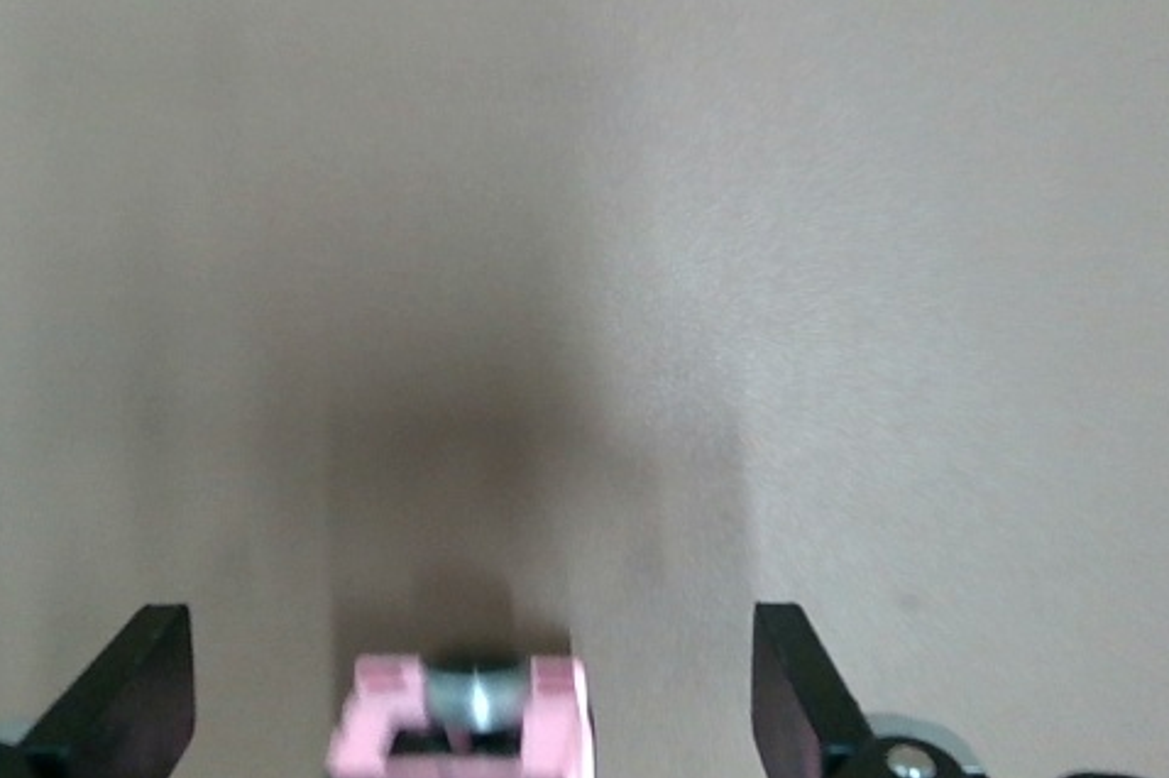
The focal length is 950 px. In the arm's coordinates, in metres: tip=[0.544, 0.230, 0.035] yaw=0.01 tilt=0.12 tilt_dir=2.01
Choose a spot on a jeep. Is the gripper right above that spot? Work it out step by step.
Jeep: at (458, 747)
Spot straight below the gripper: (495, 555)
Error right in the image ≈ -0.004 m
Error up in the image ≈ -0.026 m
Image right, in the arm's axes = (cos(yaw), sin(yaw)) = (cos(0.01), sin(0.01)) = (1.000, 0.010)
Image up, in the arm's axes = (-sin(yaw), cos(yaw)) = (-0.010, 1.000)
Move = error right · image right + error up · image up = -0.004 · (1.000, 0.010) + (-0.026) · (-0.010, 1.000) = (-0.004, -0.026) m
Target = tip + move = (0.544, 0.230) + (-0.004, -0.026) = (0.540, 0.204) m
Distance to move = √((-0.004)² + (-0.026)²) = 0.026 m
Lined up (within 0.02 m)? 0.026 ≥ 0.02, so no
